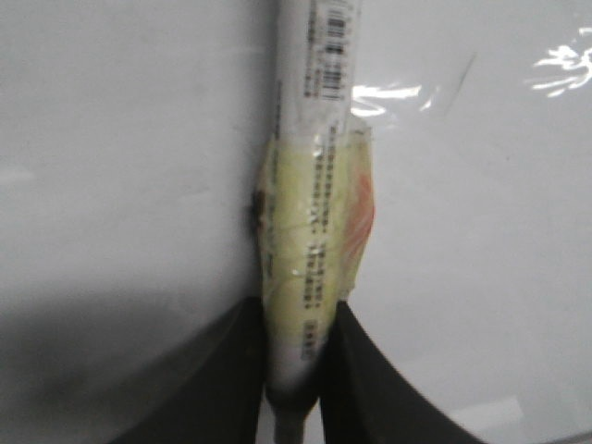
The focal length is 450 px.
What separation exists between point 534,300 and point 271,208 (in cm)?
9.2

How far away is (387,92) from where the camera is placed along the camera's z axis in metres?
0.112

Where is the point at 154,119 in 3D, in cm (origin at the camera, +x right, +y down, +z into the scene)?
(-3.4, -2.0, 10.8)

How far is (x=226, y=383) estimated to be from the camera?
0.076 m

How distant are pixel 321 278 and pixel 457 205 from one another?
0.161 ft

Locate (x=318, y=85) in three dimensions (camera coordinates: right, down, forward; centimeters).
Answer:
(0.4, -2.2, 8.7)

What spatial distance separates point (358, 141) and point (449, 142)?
2.8 centimetres

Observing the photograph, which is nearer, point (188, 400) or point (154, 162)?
point (188, 400)

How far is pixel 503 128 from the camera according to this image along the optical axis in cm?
11.9

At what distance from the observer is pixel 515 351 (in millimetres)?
142

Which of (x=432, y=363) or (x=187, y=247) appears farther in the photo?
(x=432, y=363)

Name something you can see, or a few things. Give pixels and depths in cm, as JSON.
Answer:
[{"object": "marker", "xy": [311, 212], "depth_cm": 9.2}]

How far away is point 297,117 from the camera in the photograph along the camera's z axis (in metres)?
0.088

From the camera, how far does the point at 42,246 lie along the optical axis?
0.113 meters

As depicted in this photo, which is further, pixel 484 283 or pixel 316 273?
pixel 484 283

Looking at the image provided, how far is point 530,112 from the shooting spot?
4.70 inches

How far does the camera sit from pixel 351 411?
2.89 inches

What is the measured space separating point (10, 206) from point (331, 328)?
8.0 centimetres
